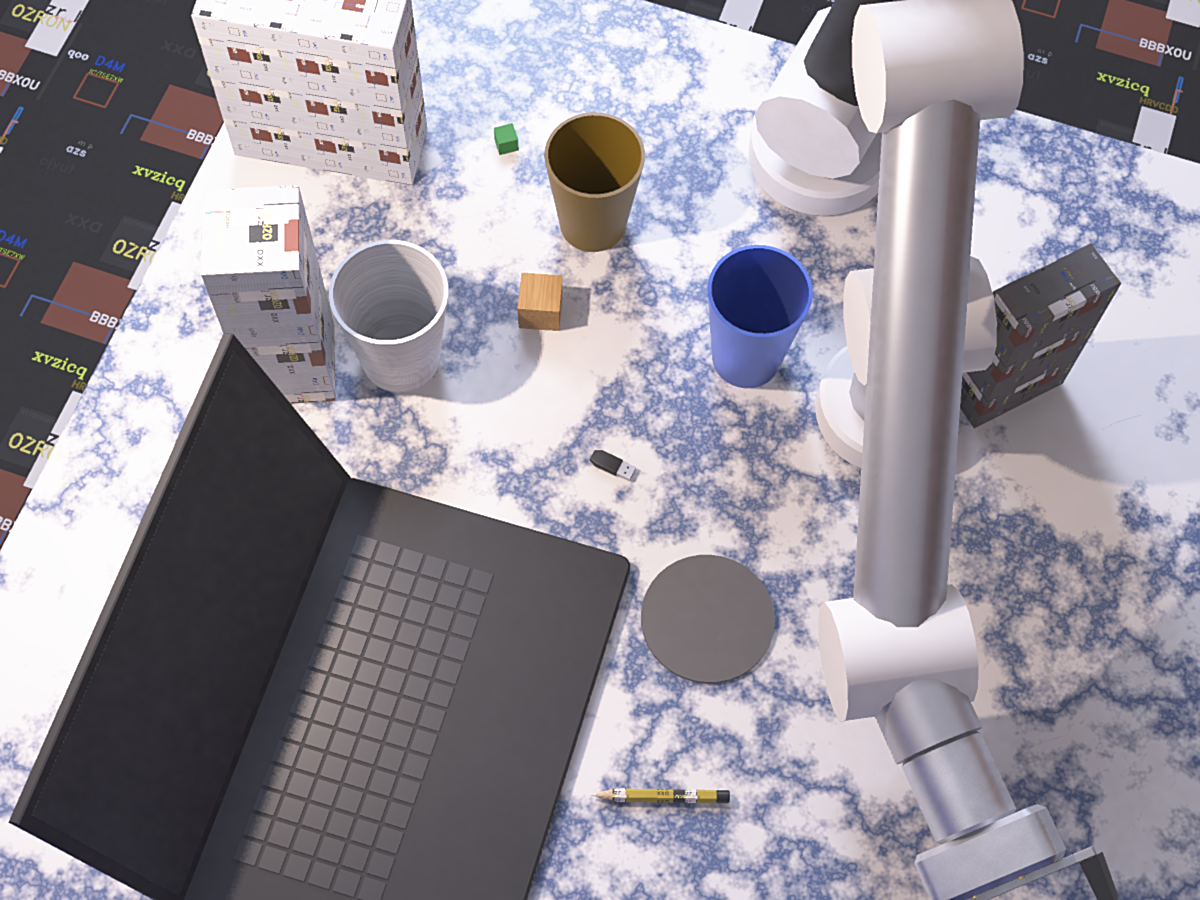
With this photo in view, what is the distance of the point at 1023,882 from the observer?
1.179m

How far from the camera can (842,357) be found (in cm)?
142.8

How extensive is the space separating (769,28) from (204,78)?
2.711 feet

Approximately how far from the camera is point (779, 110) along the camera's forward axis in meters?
1.429

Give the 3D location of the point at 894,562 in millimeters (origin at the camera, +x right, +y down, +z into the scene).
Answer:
(199, 76, 1196)

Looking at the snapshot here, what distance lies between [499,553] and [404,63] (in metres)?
0.396

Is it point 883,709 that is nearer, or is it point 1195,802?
point 883,709

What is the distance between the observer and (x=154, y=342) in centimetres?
146.2

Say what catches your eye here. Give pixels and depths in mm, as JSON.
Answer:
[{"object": "laptop", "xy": [319, 679], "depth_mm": 1334}, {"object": "pencil", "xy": [665, 795], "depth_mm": 1307}]

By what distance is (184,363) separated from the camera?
1.454 m

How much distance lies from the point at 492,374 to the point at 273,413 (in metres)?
0.230

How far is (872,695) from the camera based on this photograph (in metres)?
1.200

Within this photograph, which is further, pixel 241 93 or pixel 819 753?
pixel 241 93

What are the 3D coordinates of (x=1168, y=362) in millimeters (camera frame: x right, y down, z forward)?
(473, -73, 1471)

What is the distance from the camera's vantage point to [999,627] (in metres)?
1.375

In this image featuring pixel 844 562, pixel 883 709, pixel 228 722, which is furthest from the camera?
pixel 844 562

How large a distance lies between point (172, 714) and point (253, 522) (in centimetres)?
15.0

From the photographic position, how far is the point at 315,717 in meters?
1.322
